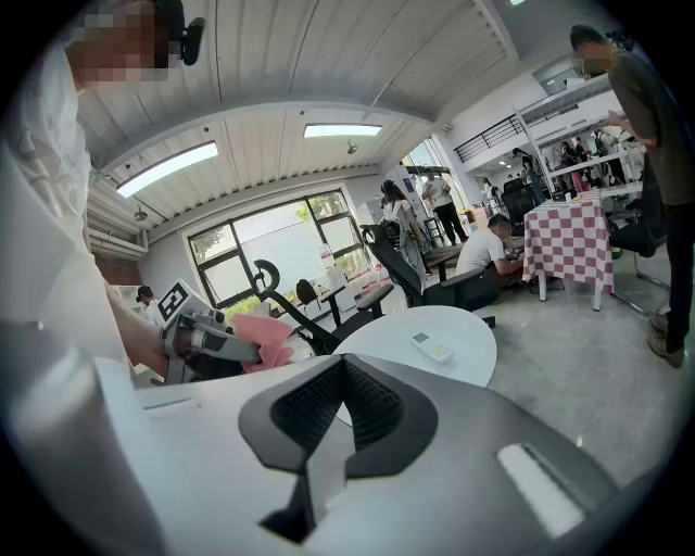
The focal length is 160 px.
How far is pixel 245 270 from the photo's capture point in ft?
9.818

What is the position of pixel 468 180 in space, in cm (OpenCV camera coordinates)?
(461.4, -354.6, 480.1)

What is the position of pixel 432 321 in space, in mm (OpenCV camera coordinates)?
(289, 157, 497)

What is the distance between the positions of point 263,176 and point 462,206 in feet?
20.922

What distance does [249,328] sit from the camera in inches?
7.36

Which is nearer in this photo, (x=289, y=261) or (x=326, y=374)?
(x=326, y=374)

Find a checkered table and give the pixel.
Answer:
(565,244)

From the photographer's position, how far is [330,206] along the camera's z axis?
382.6 centimetres

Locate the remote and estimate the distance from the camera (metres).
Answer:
(437, 349), 0.355 metres

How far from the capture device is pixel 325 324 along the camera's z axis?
2988mm

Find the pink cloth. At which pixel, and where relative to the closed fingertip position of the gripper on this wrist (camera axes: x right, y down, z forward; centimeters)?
(262, 336), offset (-9.6, 2.3, 7.6)

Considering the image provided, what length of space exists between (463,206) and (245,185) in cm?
676.1

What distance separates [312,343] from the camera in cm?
92.5

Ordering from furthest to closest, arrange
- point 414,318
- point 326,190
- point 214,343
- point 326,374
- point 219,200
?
point 326,190 > point 219,200 > point 414,318 > point 214,343 > point 326,374

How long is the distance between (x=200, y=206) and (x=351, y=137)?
307.4 centimetres

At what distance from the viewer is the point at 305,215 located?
3554 mm

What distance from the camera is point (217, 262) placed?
2813 mm

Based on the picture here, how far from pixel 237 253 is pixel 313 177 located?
7.497 ft

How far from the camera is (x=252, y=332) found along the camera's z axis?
0.184 m

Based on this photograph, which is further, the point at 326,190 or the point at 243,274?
the point at 326,190
